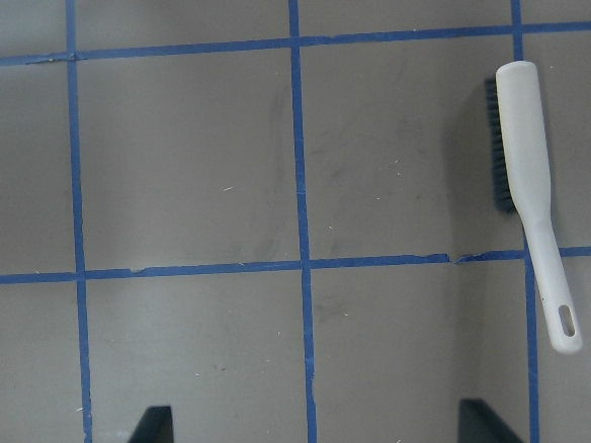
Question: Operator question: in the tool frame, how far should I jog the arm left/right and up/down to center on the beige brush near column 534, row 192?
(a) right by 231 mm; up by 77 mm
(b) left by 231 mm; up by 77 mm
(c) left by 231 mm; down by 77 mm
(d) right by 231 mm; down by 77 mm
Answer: a

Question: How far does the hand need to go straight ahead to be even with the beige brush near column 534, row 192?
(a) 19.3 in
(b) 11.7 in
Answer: b

